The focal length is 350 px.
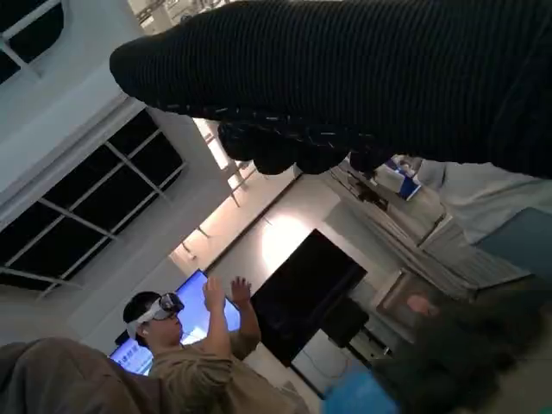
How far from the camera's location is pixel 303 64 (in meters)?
0.067

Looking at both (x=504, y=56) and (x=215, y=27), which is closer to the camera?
(x=504, y=56)

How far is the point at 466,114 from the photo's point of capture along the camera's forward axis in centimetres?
5.8

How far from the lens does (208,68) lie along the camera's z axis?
0.077 meters

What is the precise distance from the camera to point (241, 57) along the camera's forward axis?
72 mm

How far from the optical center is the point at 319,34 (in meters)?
0.065

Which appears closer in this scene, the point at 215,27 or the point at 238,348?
the point at 215,27

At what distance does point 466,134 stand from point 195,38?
0.060m

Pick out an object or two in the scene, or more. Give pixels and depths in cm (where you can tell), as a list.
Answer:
- glove (362,77): 6.3 cm
- headset (171,303)

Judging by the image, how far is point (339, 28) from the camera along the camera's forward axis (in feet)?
0.207

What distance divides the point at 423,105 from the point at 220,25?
0.149ft

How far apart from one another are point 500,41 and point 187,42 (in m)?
0.061

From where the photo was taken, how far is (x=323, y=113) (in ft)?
0.226

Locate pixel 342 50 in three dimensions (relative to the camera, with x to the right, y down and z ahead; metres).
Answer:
(0.012, -0.028, 0.063)

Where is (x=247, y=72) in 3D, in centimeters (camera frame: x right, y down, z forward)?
(-0.6, -2.8, 7.2)

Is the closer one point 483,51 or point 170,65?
point 483,51

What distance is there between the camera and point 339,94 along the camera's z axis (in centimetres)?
6.6

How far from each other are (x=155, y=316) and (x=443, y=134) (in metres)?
1.210
